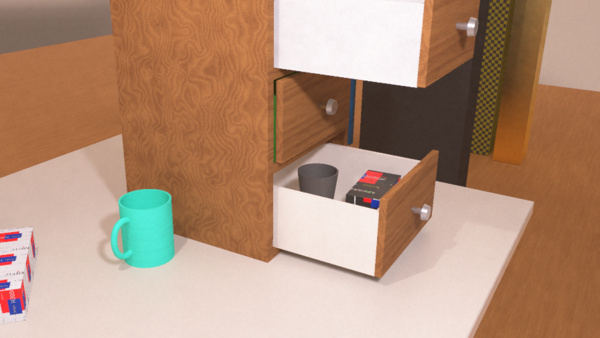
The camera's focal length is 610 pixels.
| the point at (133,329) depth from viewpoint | 84.0 cm. |
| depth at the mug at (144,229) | 96.6 cm. |
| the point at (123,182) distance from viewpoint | 132.1 cm. |
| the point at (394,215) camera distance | 94.0 cm. |
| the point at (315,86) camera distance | 101.5 cm. |
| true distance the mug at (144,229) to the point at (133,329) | 17.9 cm. |
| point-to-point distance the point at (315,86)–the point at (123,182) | 53.5 cm. |
